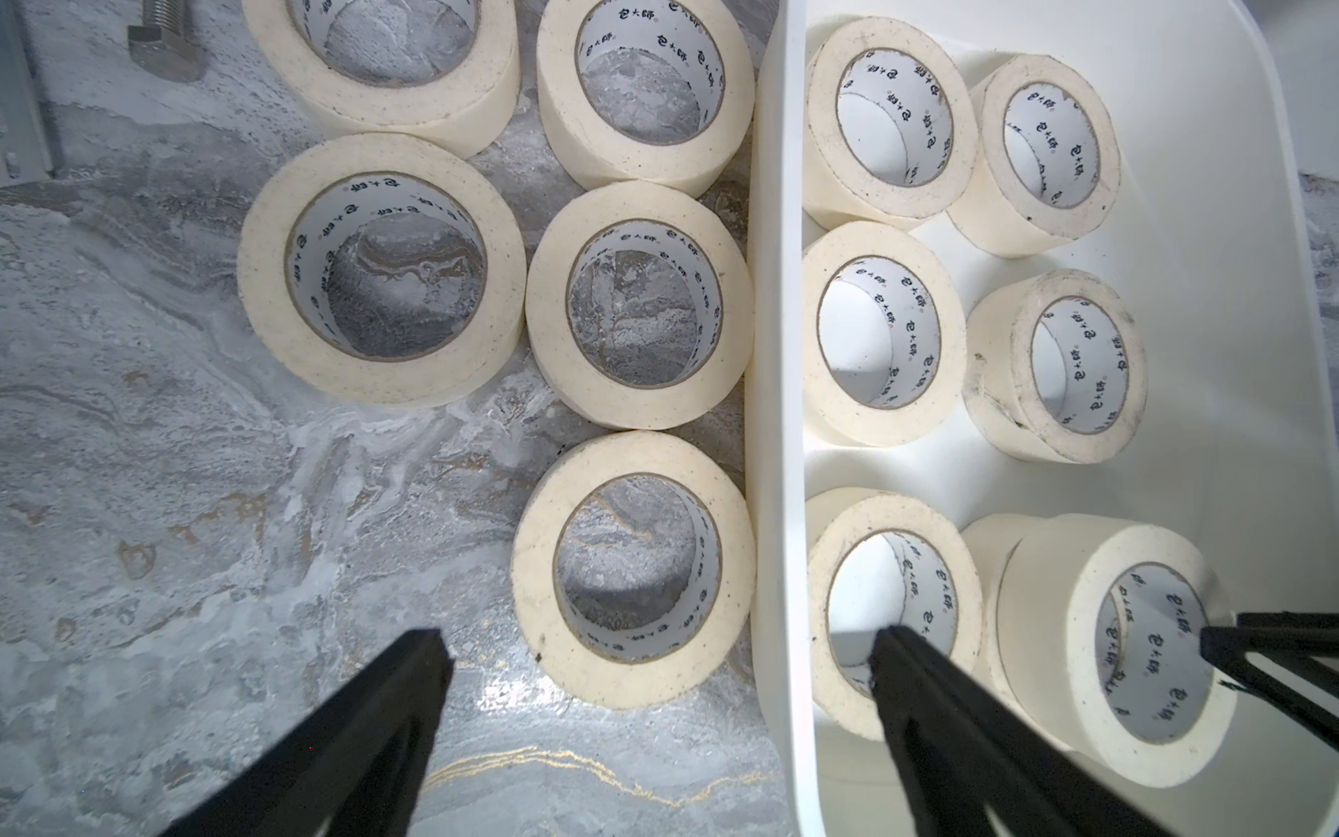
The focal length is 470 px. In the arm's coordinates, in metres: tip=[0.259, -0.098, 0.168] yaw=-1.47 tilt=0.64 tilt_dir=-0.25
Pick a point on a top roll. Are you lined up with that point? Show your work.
Top roll: pixel (923, 129)
Spot straight below the gripper: (585, 535)
Gap right in the image ≈ 0.208 m
Gap up in the image ≈ 0.232 m
Image right, in the arm's axes = (cos(yaw), sin(yaw)) = (cos(-1.47), sin(-1.47)) = (0.101, -0.995)
Image up, in the arm's axes = (-sin(yaw), cos(yaw)) = (0.995, 0.101)
Move = gap right × image right + gap up × image up = 0.208 × (0.101, -0.995) + 0.232 × (0.995, 0.101) = (0.252, -0.184) m
New position = tip + move = (0.259, -0.098) + (0.252, -0.184) = (0.511, -0.282) m
Length of the move = √(0.252² + (-0.184)²) = 0.312 m
Lined up (within 0.02 m)? 0.312 ≥ 0.02, so no
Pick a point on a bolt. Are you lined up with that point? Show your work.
Bolt: pixel (164, 54)
Spot straight below the gripper: (585, 535)
Gap right in the image ≈ -0.192 m
Gap up in the image ≈ 0.206 m
Image right, in the arm's axes = (cos(yaw), sin(yaw)) = (cos(-1.47), sin(-1.47)) = (0.101, -0.995)
Image up, in the arm's axes = (-sin(yaw), cos(yaw)) = (0.995, 0.101)
Move = gap right × image right + gap up × image up = -0.192 × (0.101, -0.995) + 0.206 × (0.995, 0.101) = (0.186, 0.212) m
New position = tip + move = (0.259, -0.098) + (0.186, 0.212) = (0.445, 0.114) m
Length of the move = √(0.186² + 0.212²) = 0.282 m
Lined up (within 0.02 m)? 0.282 ≥ 0.02, so no
